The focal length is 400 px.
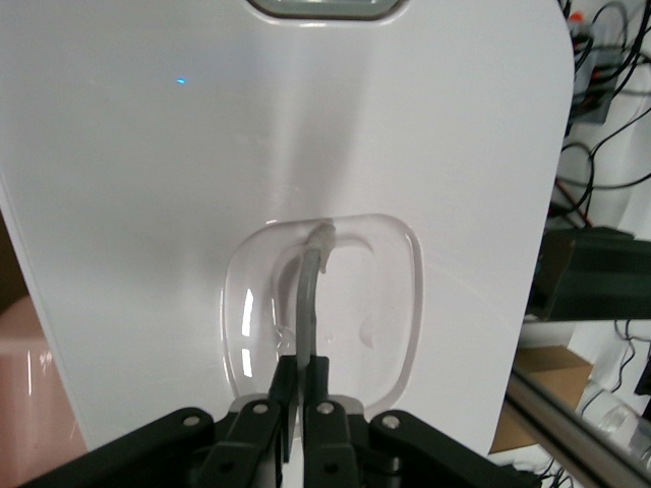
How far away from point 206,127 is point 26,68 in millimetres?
62

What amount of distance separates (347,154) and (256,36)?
62mm

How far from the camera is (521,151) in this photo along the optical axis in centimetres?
20.1

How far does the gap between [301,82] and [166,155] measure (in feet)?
0.212

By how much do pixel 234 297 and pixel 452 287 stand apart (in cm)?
12.0

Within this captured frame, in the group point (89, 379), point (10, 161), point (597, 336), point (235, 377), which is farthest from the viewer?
point (597, 336)

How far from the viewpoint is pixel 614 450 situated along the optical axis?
363mm

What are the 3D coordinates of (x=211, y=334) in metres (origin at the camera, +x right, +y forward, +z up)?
(-0.060, 0.202, -0.044)

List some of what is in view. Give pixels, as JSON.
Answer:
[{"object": "clear handle", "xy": [312, 266]}]

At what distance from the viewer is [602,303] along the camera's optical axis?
56.8cm

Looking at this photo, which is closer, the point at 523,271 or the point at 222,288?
the point at 222,288

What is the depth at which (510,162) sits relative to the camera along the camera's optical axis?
0.203m

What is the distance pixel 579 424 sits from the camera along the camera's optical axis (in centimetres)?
39.3

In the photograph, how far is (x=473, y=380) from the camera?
0.249 metres

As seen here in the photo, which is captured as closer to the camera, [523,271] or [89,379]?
[89,379]

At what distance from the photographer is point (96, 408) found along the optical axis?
0.620 feet

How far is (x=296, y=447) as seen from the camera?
0.698 ft

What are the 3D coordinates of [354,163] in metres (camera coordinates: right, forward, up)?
(0.012, 0.185, 0.040)
